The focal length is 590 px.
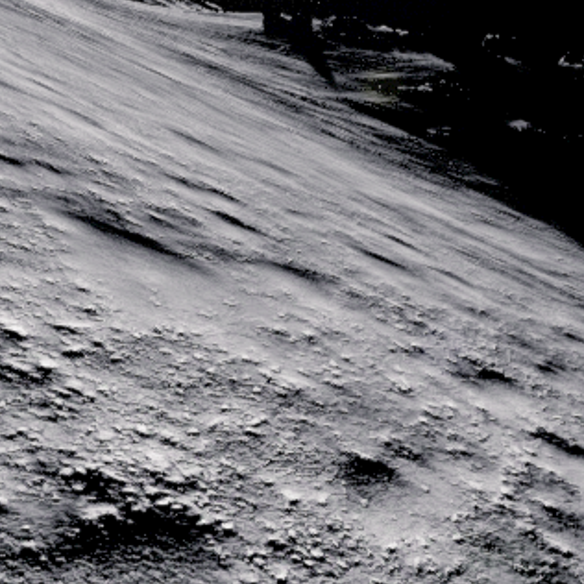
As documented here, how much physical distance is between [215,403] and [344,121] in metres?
24.1

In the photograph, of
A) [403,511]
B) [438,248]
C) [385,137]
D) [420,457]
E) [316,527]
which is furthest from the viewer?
[385,137]

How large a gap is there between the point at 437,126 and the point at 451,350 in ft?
83.0

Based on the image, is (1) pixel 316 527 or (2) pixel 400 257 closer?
(1) pixel 316 527

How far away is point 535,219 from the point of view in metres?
20.7

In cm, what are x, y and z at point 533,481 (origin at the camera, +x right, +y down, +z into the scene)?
(165, 128, 402)

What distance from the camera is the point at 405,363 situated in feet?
16.6

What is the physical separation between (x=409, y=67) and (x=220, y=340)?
134ft

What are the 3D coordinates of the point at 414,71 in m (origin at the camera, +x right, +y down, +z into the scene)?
(8.63, -15.61, 39.21)

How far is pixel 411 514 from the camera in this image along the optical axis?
3.16 metres

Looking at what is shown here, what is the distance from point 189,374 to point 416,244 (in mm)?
7742

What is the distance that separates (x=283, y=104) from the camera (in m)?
23.6

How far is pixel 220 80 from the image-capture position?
2329 cm

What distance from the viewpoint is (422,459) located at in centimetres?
371

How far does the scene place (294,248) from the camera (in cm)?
700

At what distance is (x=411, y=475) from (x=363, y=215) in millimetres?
7959

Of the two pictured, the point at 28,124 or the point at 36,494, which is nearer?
the point at 36,494

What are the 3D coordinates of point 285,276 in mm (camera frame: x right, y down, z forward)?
(-22, -181, 5889)

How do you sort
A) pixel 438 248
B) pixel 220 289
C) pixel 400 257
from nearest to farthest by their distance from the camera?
pixel 220 289
pixel 400 257
pixel 438 248

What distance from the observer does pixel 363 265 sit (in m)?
7.64

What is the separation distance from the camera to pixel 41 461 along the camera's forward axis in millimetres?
2555

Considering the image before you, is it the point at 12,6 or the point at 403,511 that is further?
the point at 12,6

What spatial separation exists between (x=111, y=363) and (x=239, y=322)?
1234 mm
